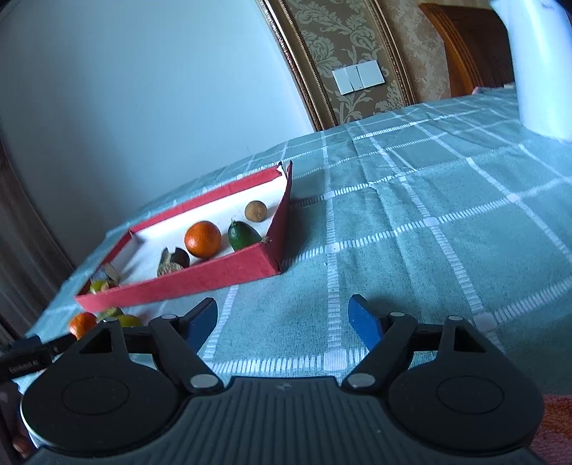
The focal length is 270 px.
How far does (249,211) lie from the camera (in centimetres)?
31.2

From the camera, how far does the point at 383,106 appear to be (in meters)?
0.810

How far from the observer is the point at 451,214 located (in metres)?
0.197

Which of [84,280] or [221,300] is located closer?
[221,300]

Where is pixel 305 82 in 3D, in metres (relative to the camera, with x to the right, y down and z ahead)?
(0.069, -0.495, 0.742)

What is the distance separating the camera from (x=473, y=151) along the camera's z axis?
266mm

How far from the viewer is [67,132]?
752 millimetres

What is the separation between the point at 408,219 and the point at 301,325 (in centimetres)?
13.0

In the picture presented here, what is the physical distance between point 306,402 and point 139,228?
481 millimetres

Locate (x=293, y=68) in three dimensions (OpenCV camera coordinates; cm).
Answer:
(3.1, -53.5, 71.3)

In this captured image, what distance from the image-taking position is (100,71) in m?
0.680

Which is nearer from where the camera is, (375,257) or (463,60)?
(375,257)

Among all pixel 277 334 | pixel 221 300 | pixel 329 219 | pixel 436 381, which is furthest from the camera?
pixel 329 219

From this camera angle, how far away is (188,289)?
0.245 meters

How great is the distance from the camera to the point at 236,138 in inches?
34.87

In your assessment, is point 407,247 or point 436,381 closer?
point 436,381

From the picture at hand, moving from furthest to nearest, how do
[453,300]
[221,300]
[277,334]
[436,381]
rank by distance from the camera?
[221,300]
[277,334]
[453,300]
[436,381]

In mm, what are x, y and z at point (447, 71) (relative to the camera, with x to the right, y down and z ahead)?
(689, -704, 799)

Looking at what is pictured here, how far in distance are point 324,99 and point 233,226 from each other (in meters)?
0.710

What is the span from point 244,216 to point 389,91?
783 mm

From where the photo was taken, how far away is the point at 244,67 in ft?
2.520

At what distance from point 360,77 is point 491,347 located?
92.2 centimetres

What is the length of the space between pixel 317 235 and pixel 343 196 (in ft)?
0.231
